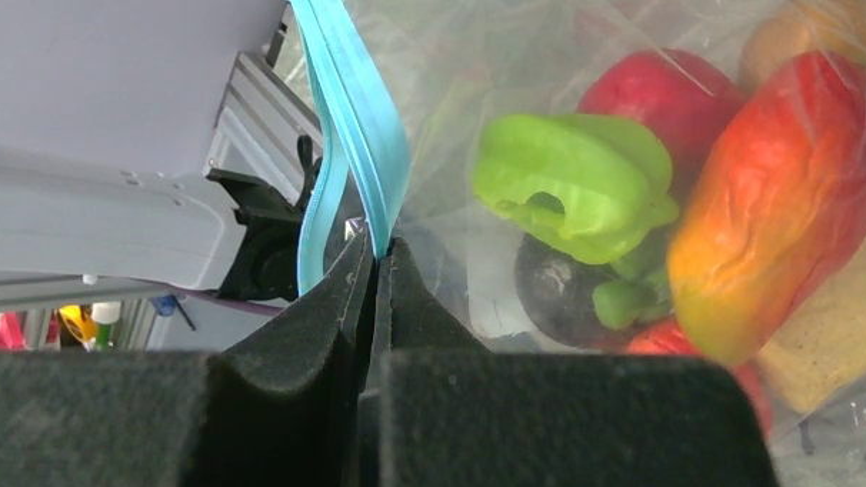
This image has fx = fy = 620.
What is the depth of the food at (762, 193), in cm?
21.5
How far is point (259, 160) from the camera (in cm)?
64.2
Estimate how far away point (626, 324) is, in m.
0.24
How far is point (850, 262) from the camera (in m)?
0.22
